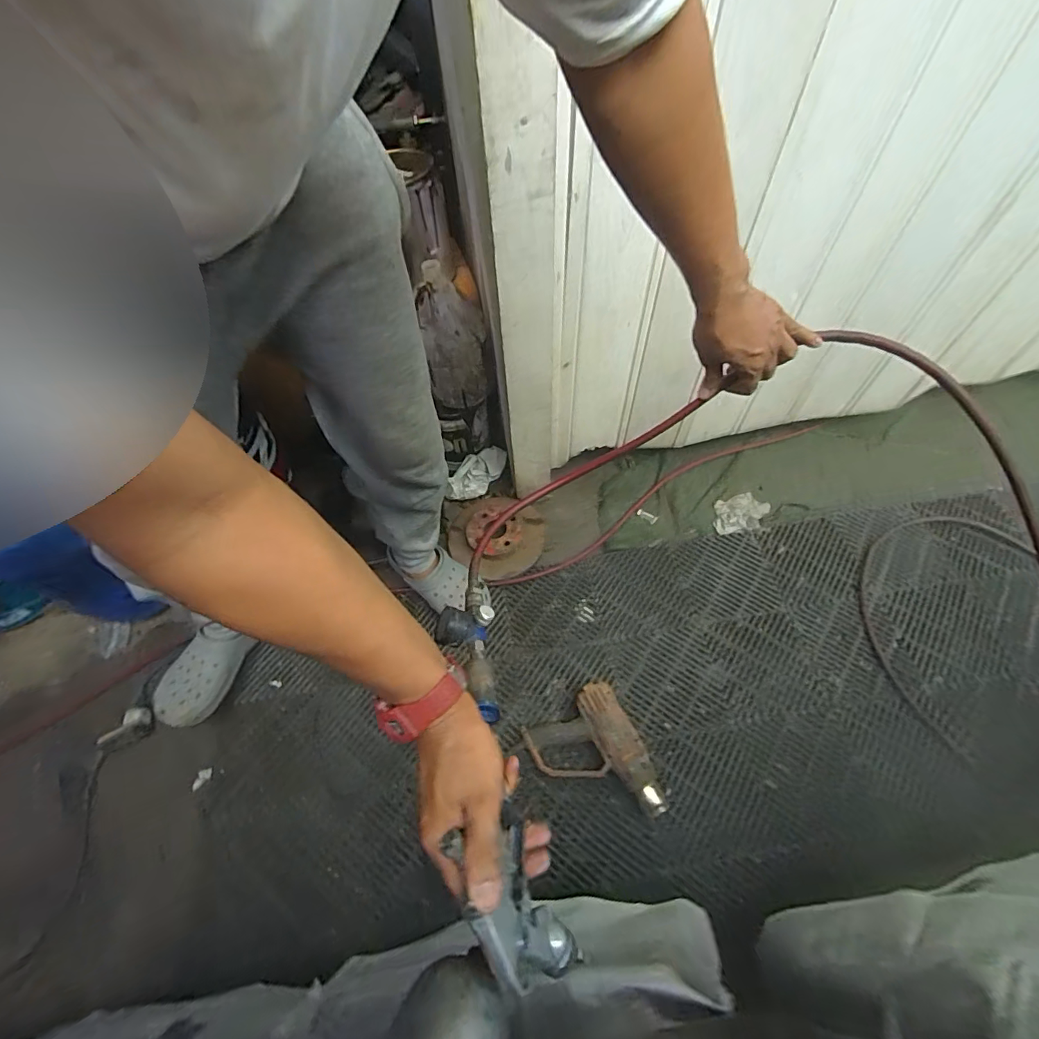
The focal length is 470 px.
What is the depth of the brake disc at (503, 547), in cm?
111.3
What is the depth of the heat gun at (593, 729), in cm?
85.1
